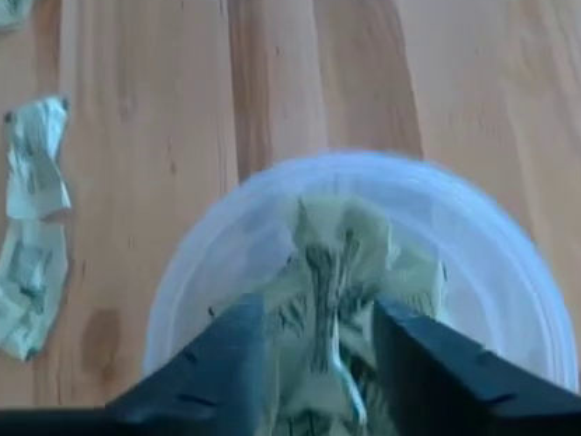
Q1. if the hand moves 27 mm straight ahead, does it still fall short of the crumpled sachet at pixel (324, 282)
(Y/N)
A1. N

